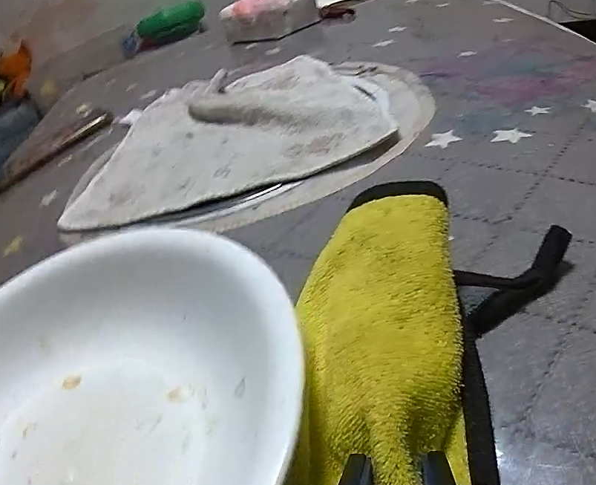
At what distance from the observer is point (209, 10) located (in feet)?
6.895

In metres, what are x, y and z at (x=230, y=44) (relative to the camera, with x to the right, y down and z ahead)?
(-0.109, -0.297, 0.796)

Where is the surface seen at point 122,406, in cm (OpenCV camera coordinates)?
(-7.8, 6.7, 22.5)

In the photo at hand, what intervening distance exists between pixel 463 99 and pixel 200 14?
1826mm

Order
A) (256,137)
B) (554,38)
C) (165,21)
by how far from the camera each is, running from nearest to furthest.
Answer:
1. (256,137)
2. (554,38)
3. (165,21)

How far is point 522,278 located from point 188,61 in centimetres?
69.1

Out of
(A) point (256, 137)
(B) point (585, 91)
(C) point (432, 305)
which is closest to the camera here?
(C) point (432, 305)

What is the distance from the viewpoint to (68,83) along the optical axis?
198.9 cm

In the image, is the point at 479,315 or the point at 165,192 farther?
the point at 165,192

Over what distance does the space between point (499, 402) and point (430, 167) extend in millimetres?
176

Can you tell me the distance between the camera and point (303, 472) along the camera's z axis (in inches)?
5.47

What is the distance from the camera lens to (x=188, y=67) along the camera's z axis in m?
0.745

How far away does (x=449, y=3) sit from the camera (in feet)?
2.267

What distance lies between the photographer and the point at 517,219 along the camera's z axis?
0.257 meters

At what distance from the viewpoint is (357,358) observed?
154 mm

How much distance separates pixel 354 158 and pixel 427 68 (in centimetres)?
17.0

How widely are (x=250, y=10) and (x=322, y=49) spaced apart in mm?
175

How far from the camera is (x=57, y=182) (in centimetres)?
52.2

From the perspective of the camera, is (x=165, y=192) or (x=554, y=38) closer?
(x=165, y=192)

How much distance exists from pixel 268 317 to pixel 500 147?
0.206 meters

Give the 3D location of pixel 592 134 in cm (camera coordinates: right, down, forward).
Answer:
(18.0, -7.4, 30.9)

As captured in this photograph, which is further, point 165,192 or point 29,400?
point 165,192

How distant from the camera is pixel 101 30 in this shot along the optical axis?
2.077 meters
